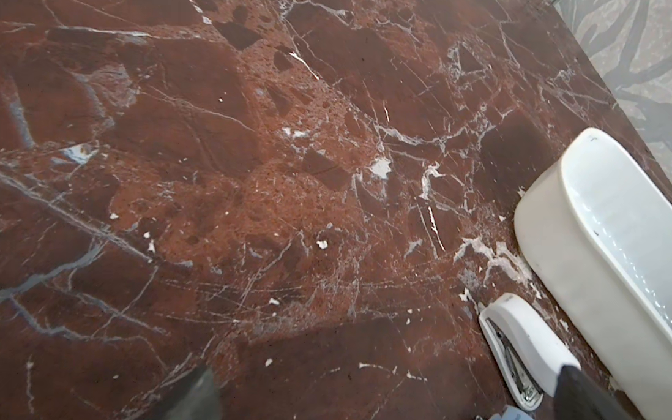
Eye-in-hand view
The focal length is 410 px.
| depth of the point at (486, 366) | 260 mm |
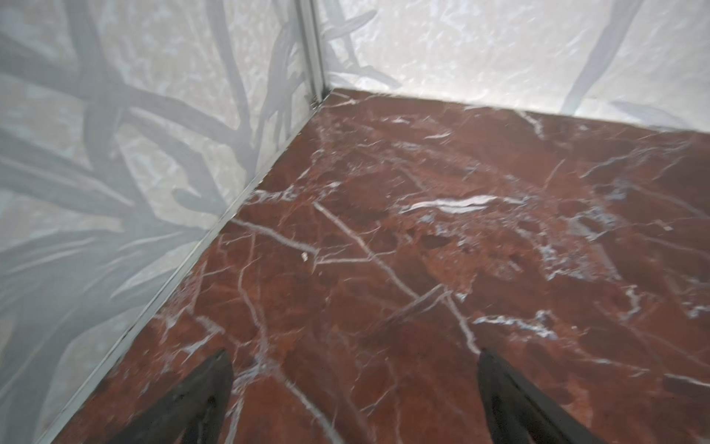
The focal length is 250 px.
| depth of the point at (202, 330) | 200 mm |
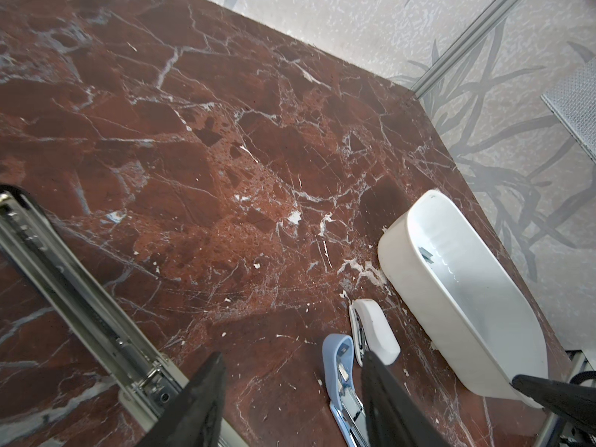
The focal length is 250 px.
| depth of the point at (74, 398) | 146 mm |
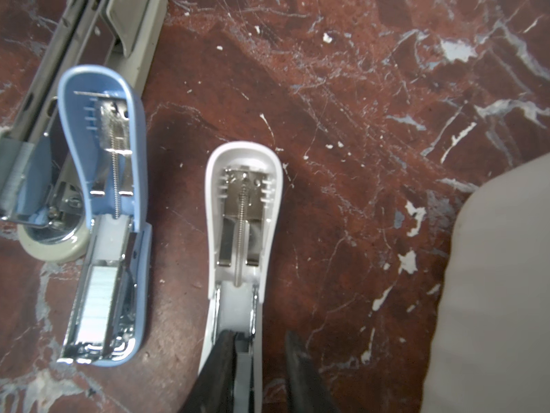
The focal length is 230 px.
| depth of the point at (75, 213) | 100 mm |
